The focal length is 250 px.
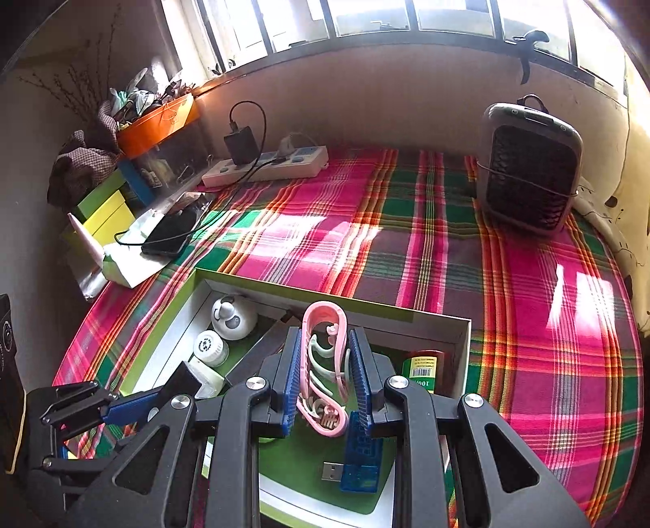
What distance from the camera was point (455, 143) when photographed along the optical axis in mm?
343

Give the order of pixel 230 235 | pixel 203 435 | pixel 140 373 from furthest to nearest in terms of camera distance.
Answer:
pixel 230 235 → pixel 140 373 → pixel 203 435

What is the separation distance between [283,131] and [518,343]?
534mm

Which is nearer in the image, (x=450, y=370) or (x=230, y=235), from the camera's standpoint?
(x=450, y=370)

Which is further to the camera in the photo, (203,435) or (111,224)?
(111,224)

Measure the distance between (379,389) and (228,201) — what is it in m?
0.363

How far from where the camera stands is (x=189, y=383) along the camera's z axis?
12.6 centimetres

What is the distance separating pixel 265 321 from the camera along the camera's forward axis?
211 mm

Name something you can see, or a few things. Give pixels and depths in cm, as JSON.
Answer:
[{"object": "red-capped tube", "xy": [421, 368], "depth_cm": 12.8}, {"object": "white power strip", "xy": [269, 169], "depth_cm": 38.9}, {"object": "black phone", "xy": [171, 233], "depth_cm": 32.7}, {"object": "pink plastic clip", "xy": [325, 358], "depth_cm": 12.4}, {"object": "grey fan heater", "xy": [528, 178], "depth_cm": 17.1}]

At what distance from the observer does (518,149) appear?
0.162 meters

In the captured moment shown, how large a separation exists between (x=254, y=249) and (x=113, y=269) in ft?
0.754

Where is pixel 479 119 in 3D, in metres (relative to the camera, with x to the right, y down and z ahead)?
(0.253, -0.248, 0.290)

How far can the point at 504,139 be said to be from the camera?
166 mm

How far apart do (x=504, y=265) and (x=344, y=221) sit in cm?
18.1

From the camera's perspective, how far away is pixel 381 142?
407mm

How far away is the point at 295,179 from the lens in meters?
0.386

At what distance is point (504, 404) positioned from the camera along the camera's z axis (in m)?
0.121

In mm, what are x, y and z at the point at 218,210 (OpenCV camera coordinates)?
(-172, -101, 378)
